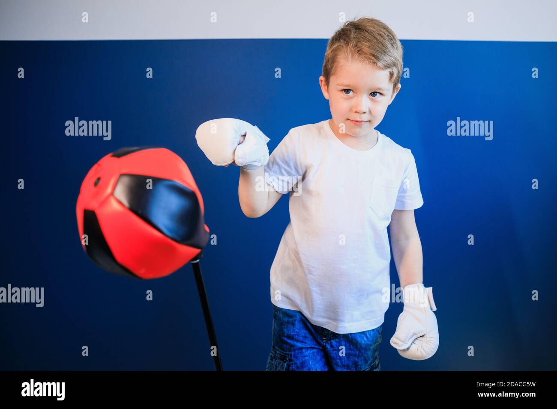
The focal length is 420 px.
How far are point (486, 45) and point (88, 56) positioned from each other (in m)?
1.26

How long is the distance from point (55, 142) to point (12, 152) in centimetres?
14

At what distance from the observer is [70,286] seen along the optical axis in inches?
55.1

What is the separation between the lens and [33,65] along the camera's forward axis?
1.33 m

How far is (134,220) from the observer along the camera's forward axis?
619 millimetres

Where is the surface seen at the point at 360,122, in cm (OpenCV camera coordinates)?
(18, -18, 92)

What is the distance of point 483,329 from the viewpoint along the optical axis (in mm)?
1435

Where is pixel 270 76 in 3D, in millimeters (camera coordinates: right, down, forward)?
(-26, -405, 1330)

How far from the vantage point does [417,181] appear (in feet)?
3.34

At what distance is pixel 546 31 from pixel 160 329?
1589 millimetres

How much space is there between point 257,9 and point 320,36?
8.4 inches

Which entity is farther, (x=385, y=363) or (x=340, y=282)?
(x=385, y=363)

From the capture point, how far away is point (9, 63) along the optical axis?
4.36 feet

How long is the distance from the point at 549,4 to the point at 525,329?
1.06m

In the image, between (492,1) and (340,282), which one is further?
(492,1)

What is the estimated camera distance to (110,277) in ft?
4.59

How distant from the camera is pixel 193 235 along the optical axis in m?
0.67

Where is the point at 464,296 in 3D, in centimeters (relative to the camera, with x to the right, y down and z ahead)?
(63, 31, 142)

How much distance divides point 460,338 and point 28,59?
1.69 meters
